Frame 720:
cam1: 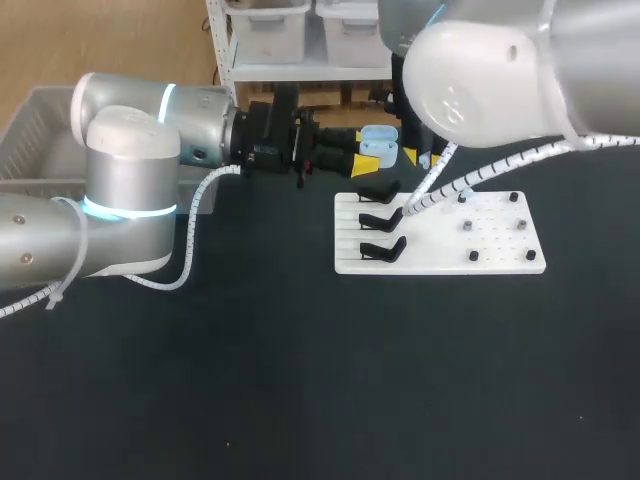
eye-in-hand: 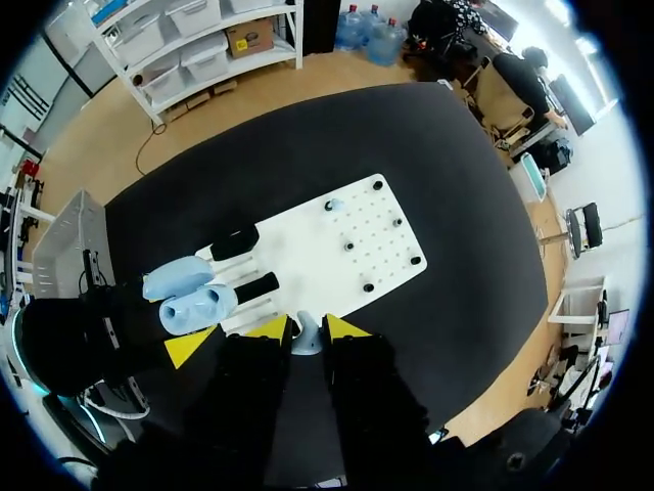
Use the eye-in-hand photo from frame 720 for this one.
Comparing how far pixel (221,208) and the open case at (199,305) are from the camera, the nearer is the open case at (199,305).
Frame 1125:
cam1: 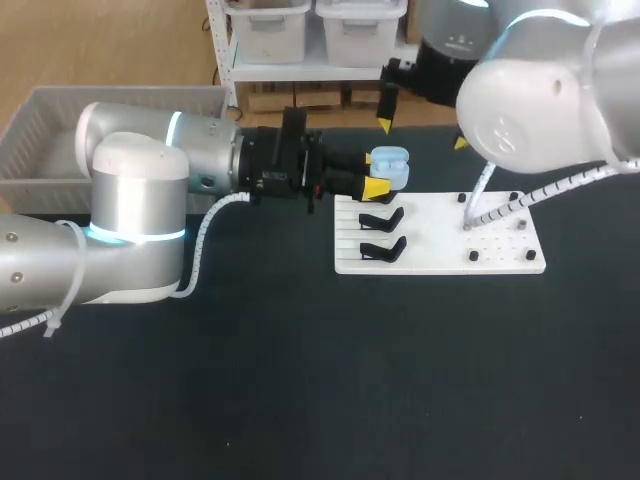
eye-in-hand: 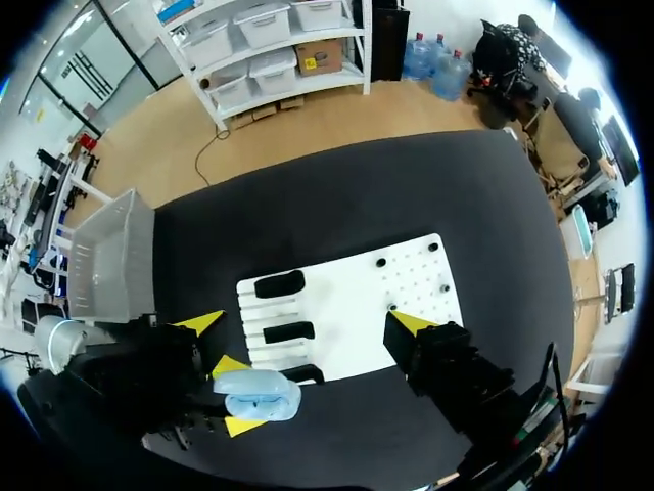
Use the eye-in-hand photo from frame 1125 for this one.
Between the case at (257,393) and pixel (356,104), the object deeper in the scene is pixel (356,104).
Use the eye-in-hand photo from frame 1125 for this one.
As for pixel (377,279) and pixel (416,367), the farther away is pixel (377,279).
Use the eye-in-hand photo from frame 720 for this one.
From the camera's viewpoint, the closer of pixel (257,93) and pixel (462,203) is pixel (462,203).
